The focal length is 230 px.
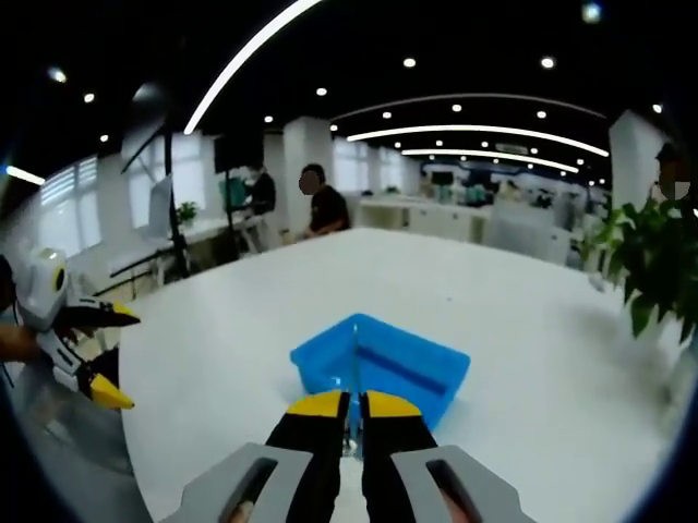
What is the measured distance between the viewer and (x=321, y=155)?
11.895ft

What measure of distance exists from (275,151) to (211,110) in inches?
65.51

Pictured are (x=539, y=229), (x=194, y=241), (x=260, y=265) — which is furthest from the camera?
(x=194, y=241)

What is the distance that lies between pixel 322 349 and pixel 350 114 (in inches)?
170.52

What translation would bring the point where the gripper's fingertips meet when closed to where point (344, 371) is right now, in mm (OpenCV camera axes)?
(-15, 61, 162)

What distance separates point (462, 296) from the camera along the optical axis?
0.47m

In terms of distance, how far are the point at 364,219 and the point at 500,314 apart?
3070mm

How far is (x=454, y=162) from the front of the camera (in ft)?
14.35

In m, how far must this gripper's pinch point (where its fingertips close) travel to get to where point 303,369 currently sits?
0.12

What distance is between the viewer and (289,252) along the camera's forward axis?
0.83m

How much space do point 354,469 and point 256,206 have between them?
7.874 ft

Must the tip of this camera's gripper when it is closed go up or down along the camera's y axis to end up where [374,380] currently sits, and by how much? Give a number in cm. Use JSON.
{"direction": "down", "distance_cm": 6.8}

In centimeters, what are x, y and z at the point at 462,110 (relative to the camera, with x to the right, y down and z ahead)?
(191.2, -289.2, 285.9)

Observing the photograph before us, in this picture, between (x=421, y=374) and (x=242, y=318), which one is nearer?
(x=421, y=374)

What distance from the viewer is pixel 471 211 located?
226.8 cm

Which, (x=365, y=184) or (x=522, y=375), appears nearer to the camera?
(x=522, y=375)

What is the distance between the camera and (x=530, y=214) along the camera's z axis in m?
1.04

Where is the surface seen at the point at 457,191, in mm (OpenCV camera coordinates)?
(2290, -1887, 4397)

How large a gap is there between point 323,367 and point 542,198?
17.614 feet

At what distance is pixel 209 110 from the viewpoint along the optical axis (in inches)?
96.59

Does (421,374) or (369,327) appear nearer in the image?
(421,374)

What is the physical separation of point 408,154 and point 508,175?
2413mm

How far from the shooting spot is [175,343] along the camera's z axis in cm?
32.2

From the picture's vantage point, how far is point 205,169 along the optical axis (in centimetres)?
322.4

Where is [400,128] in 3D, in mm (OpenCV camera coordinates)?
(1004, -3098, 3963)

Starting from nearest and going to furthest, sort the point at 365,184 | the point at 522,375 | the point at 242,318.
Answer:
the point at 522,375, the point at 242,318, the point at 365,184

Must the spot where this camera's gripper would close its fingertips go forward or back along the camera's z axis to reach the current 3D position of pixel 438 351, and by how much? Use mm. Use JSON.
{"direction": "forward", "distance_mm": 119}
